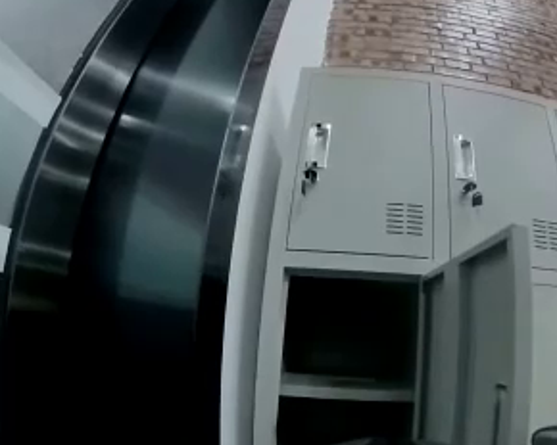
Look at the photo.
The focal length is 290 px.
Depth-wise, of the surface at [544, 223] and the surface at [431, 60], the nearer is the surface at [544, 223].
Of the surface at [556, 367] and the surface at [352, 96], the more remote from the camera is the surface at [352, 96].
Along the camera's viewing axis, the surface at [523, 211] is forty-five centimetres out.
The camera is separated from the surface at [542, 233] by forty-two centimetres.
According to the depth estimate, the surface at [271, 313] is forty-eight centimetres from the camera.
